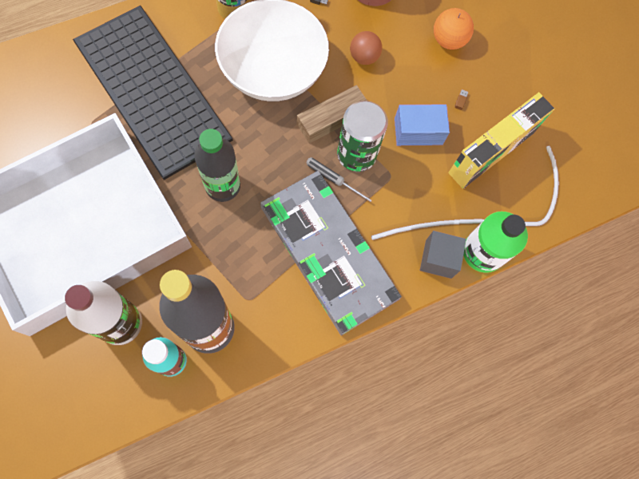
> Along the viewing direction, how far away is the block at pixel (327,114) (centimeters)?
The depth is 99.9 centimetres.
> 70 centimetres — is the spot at (359,317) closer than that to the camera?
No.
> In this image, which is closer: the bottle at pixel (164,357) or the bin at pixel (79,223)?
Going with the bottle.
> Depth order question: does the spot at (570,431) come after the spot at (139,314) going away from the camera?
Yes.
